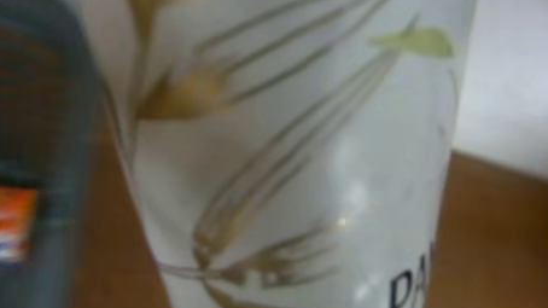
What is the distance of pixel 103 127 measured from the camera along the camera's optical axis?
1.862 ft

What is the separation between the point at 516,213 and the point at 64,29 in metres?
0.944

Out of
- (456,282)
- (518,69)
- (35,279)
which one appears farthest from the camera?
(456,282)

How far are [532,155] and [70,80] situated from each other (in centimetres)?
95.3

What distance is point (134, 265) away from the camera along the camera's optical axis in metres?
0.504

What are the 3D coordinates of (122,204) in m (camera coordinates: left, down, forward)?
(0.199, 0.068, 0.532)

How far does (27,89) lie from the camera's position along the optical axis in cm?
35.4

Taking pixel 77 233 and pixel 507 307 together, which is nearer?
pixel 77 233

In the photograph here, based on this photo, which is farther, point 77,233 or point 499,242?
point 499,242

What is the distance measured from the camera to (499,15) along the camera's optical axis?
0.525 meters

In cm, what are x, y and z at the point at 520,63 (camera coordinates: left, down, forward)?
(-39.9, -14.7, 60.7)

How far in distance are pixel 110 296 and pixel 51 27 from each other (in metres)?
0.323

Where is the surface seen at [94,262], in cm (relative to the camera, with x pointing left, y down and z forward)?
(21.8, 13.3, 48.8)

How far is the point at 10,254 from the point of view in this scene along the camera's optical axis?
0.431m

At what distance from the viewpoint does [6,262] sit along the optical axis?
42.7cm

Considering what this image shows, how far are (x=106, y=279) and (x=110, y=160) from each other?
16.0 centimetres

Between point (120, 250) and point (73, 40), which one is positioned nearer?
point (73, 40)

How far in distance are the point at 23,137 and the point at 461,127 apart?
2.412ft

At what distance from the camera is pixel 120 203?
20.94 inches

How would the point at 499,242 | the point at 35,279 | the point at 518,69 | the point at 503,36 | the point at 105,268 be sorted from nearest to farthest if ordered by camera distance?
the point at 35,279 → the point at 105,268 → the point at 503,36 → the point at 518,69 → the point at 499,242

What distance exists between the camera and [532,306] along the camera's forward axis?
76.0 centimetres

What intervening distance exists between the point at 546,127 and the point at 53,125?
2.825ft

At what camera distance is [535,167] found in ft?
3.040
